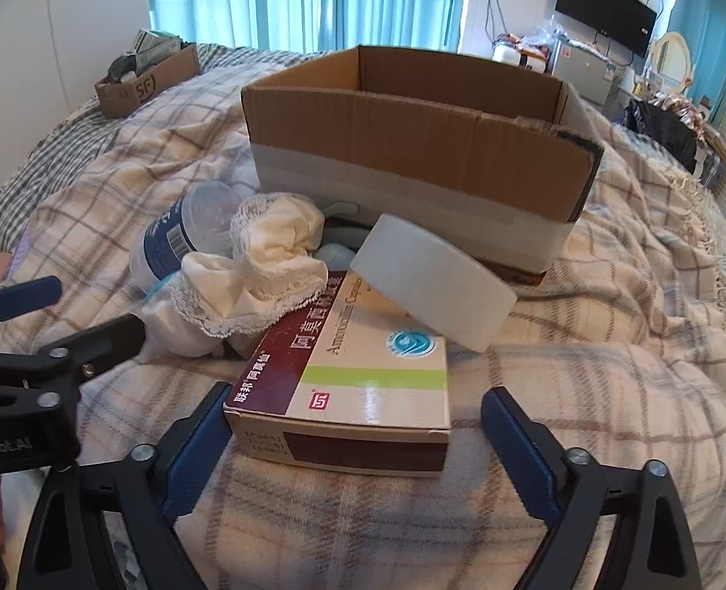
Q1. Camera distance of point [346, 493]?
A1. 9.8 cm

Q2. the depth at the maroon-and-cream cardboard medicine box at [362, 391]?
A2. 9.7 cm

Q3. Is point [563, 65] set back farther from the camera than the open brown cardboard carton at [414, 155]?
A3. yes

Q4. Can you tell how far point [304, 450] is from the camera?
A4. 9.6 cm

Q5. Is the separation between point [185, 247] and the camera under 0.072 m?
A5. no

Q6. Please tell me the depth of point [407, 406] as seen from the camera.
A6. 9.1 cm

